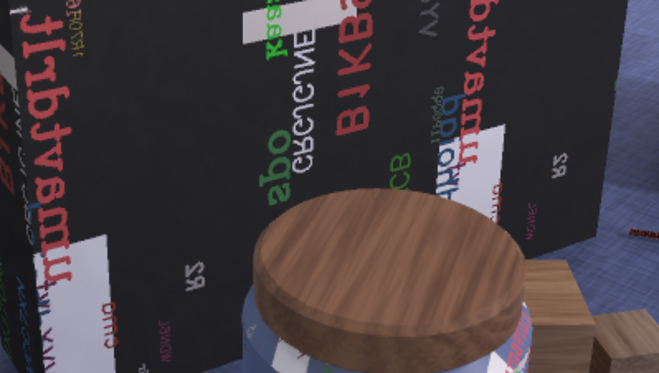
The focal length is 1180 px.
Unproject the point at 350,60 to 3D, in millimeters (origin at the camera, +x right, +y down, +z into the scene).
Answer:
(8, -48, 450)

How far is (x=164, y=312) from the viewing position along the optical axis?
1.483 feet

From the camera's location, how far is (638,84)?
2.436 ft

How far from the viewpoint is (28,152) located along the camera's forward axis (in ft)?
1.28

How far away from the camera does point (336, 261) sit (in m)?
0.31

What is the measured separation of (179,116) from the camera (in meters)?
0.42

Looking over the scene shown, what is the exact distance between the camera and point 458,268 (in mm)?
306

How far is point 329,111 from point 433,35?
0.05 m

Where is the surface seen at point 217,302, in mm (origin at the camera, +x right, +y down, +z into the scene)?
(-44, 46, 465)

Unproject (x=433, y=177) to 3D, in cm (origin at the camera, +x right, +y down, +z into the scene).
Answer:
(4.4, -0.4, 50.1)

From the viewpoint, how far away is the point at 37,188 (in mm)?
399

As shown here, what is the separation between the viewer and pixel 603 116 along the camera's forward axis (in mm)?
544

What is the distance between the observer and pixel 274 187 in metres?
0.46
